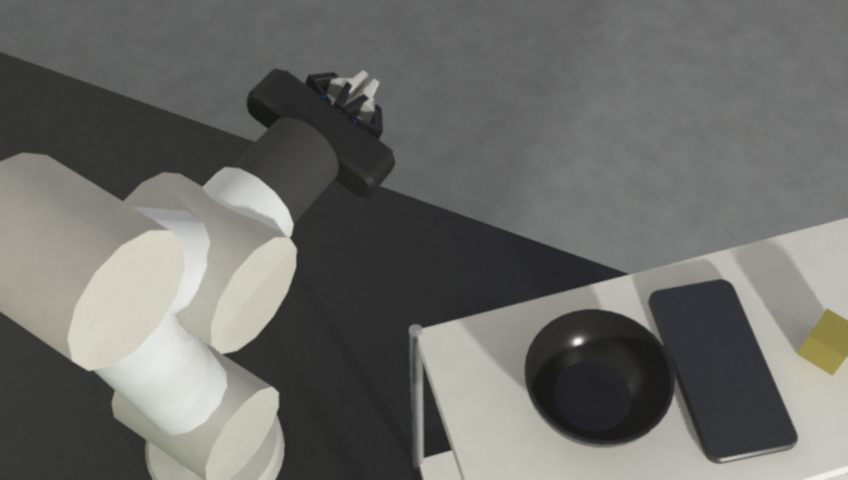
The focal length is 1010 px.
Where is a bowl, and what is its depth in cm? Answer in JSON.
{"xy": [599, 378], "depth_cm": 77.0}
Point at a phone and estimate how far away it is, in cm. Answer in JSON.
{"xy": [721, 372], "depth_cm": 76.8}
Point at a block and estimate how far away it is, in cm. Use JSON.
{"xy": [827, 343], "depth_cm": 75.7}
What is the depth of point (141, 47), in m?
2.644
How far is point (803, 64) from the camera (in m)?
2.606
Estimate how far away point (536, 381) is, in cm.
75.3
